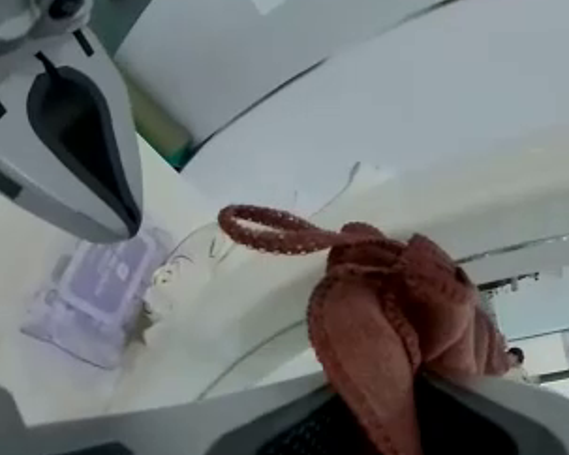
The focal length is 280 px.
Looking at point (314,40) and point (352,254), what sits nearer the lens is point (352,254).
The bunched red cloth at pixel (387,307) has a depth from the camera of 9 centimetres.
The range from the camera to point (432,281) is 9 centimetres.
Seen from the camera, of point (290,303) and point (421,0) the further one is point (421,0).
Point (568,331) lies at roughly 330 centimetres from the camera.
The camera sees point (151,305) at a depth of 29 centimetres.
